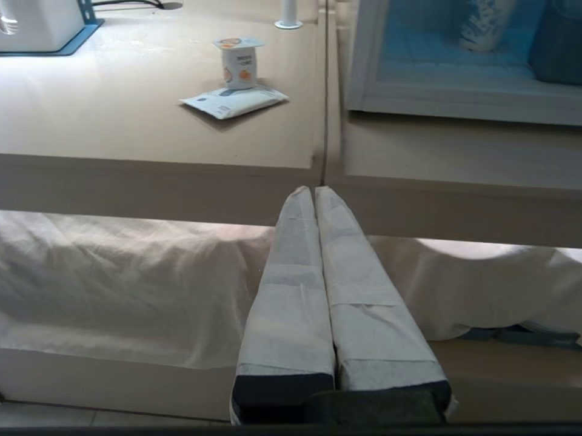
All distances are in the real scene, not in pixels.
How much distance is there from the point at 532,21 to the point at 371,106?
0.254 meters

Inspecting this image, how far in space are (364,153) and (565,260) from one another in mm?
471

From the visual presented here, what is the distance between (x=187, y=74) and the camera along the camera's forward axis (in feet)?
2.044

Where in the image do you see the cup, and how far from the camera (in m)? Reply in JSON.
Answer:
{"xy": [238, 62], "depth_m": 0.549}

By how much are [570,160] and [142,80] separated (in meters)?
0.589

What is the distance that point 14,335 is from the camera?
820 mm

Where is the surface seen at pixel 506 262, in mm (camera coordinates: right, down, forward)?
(377, 78, 704)

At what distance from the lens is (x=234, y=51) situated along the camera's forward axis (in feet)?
1.765

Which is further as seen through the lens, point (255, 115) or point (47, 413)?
point (47, 413)

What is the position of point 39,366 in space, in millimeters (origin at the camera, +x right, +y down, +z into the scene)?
(-571, 337, 874)

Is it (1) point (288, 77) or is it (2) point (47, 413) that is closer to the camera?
(1) point (288, 77)

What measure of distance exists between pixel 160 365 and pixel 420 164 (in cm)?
66.2

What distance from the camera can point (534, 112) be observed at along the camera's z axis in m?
0.495

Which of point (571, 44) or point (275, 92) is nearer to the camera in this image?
point (571, 44)

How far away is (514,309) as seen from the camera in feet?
2.491

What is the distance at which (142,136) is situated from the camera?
48.7cm

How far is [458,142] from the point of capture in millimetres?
489

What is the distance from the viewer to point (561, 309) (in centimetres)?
74.9
